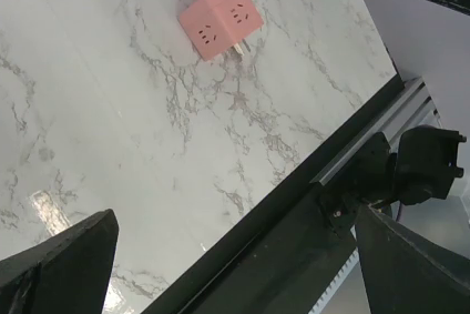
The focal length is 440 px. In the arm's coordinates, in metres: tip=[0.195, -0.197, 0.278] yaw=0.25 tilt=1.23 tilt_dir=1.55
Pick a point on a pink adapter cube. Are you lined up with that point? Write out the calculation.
Pink adapter cube: pixel (224, 17)
Going straight down, the gripper lands at: (42, 253)
Error right in the picture ≈ 0.137 m
Error up in the picture ≈ 0.243 m
Picture right, in the arm's axes = (cos(yaw), sin(yaw)) = (cos(0.25), sin(0.25)) = (0.969, 0.247)
Picture up, in the arm's axes = (-sin(yaw), cos(yaw)) = (-0.247, 0.969)
Move = error right · picture right + error up · picture up = 0.137 · (0.969, 0.247) + 0.243 · (-0.247, 0.969) = (0.073, 0.269) m
Goal = tip + move = (0.195, -0.197) + (0.073, 0.269) = (0.268, 0.072) m
Distance to move = √(0.073² + 0.269²) = 0.279 m
Lined up (within 0.02 m)? 0.279 ≥ 0.02, so no
